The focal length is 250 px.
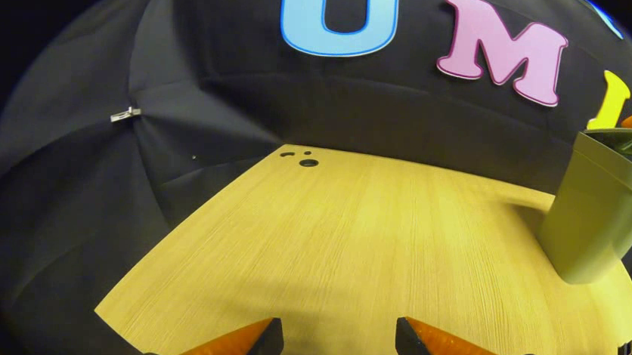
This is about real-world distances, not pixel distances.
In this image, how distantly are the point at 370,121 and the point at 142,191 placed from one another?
0.732 meters

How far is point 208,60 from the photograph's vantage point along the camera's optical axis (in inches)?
24.45

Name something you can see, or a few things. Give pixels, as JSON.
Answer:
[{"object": "bin", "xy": [598, 213]}]

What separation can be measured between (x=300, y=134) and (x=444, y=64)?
487 mm

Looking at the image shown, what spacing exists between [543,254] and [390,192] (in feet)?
1.354

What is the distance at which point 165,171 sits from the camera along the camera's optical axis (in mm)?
677

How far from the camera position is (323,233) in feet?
1.352

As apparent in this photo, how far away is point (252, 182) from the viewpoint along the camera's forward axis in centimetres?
60.4

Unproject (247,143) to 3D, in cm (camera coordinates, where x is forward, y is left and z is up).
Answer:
(77.6, 22.6, 13.4)

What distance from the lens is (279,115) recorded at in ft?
2.385

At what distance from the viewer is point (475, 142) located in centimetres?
58.1

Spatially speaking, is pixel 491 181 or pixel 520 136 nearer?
pixel 520 136

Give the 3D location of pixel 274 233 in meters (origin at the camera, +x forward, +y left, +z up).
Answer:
(0.411, 0.074, -0.109)

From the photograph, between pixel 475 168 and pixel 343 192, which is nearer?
pixel 343 192

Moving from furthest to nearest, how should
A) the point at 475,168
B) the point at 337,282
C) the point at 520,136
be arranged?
1. the point at 475,168
2. the point at 520,136
3. the point at 337,282

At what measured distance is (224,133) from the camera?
2.432 feet

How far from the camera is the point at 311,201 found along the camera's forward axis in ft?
1.703

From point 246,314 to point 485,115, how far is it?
726 mm
